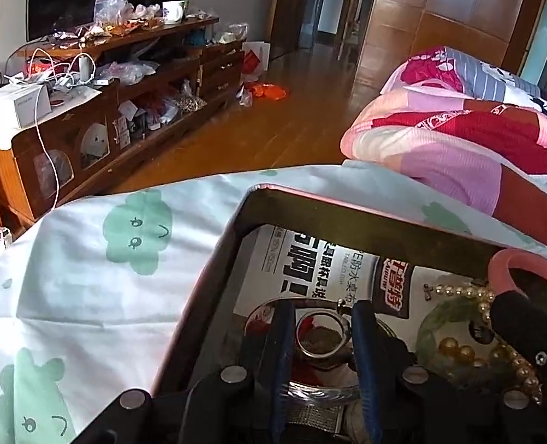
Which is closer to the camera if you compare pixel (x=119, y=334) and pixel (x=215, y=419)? Pixel (x=215, y=419).
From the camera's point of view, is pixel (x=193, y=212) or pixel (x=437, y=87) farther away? Pixel (x=437, y=87).
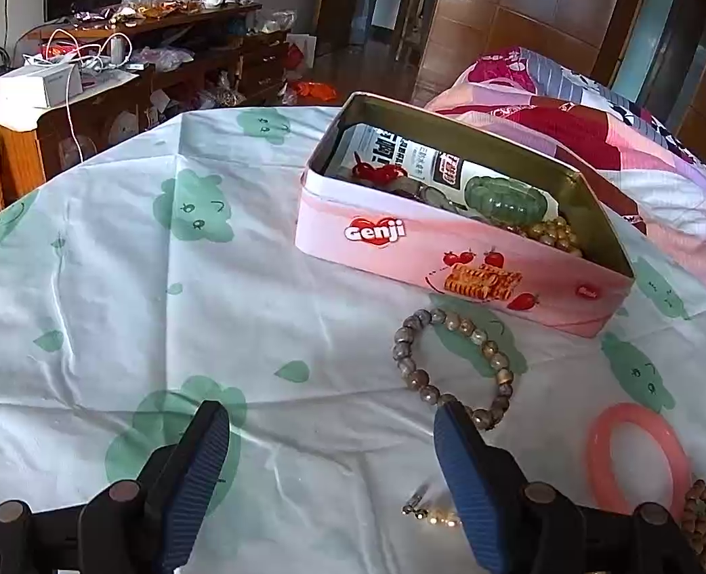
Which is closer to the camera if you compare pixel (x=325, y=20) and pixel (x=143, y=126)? Pixel (x=143, y=126).
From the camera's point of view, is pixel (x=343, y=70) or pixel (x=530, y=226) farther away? Pixel (x=343, y=70).
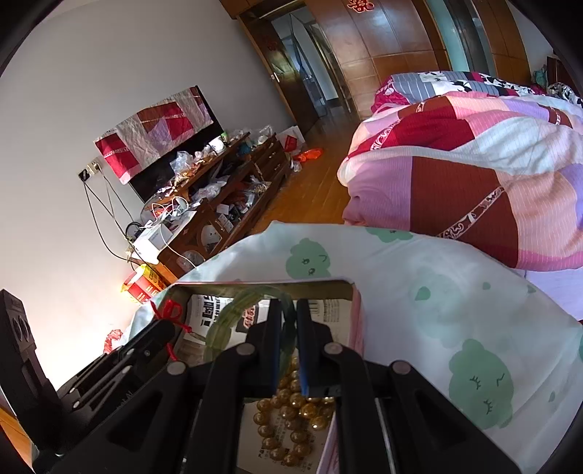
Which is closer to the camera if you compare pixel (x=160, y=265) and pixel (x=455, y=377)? Pixel (x=455, y=377).
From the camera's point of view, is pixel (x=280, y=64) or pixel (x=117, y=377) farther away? Pixel (x=280, y=64).
